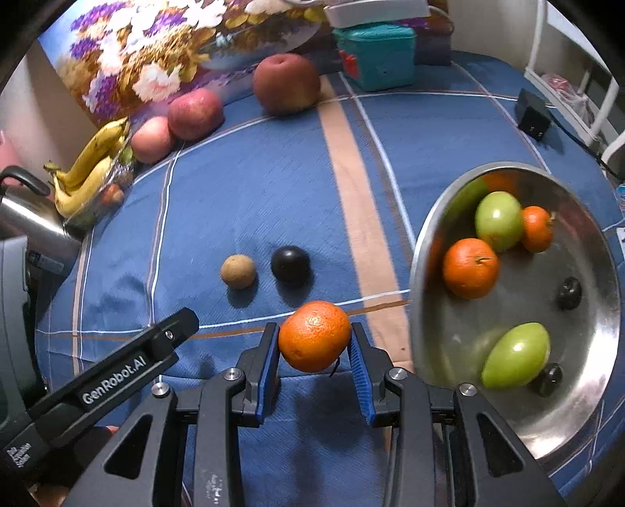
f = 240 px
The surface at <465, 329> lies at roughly 136 mm from the camera.
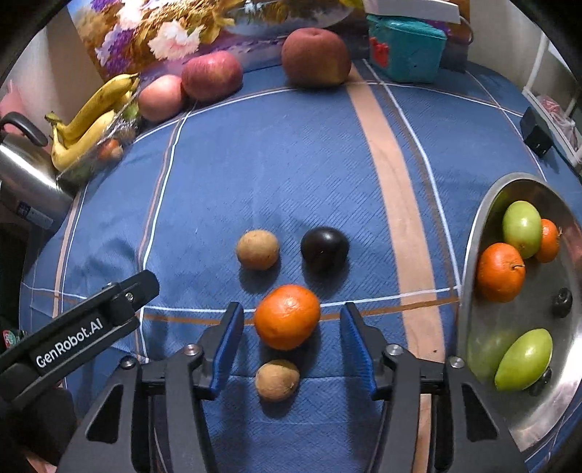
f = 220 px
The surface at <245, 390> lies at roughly 121 mm from the camera.
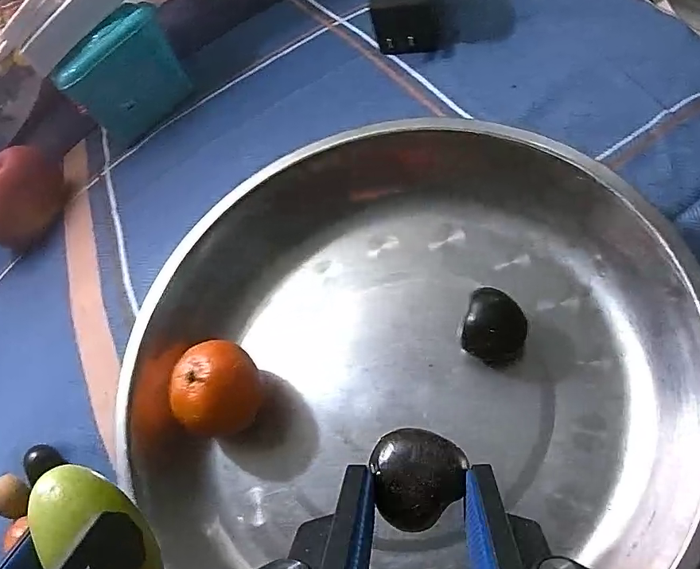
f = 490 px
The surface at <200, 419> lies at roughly 178 mm from the camera.
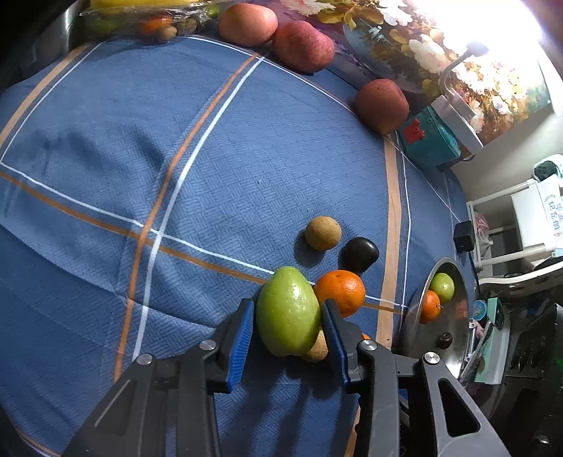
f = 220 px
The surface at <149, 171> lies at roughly 114 mm from the camera.
